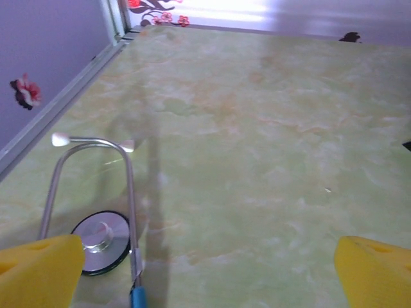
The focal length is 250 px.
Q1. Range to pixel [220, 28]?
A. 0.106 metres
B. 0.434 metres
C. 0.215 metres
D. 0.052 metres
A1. B. 0.434 metres

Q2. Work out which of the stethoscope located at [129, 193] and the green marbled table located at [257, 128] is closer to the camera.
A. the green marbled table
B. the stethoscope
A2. B. the stethoscope

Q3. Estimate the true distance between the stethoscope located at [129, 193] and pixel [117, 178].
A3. 0.023 metres

